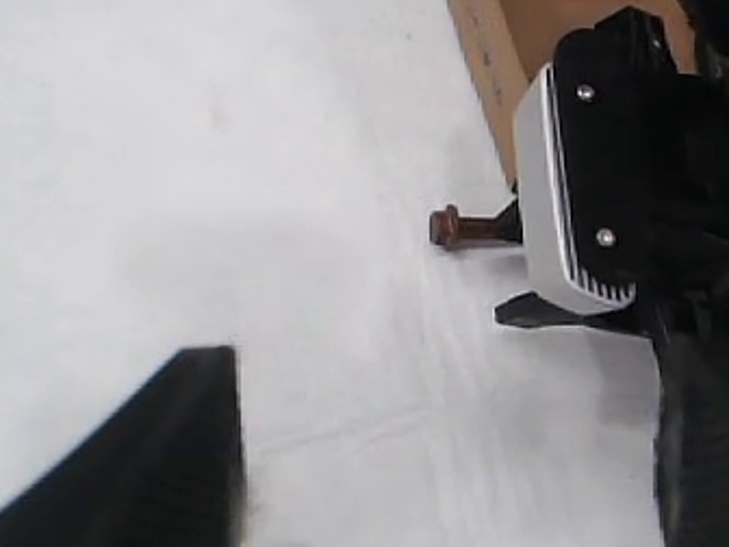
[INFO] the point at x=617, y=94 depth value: 0.305 m
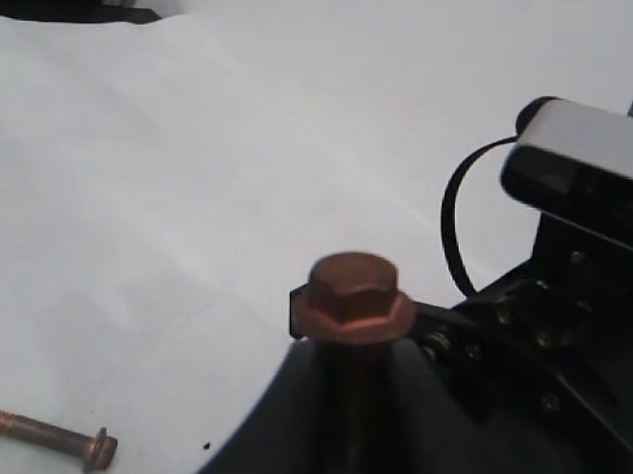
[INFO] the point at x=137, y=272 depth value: 0.414 m
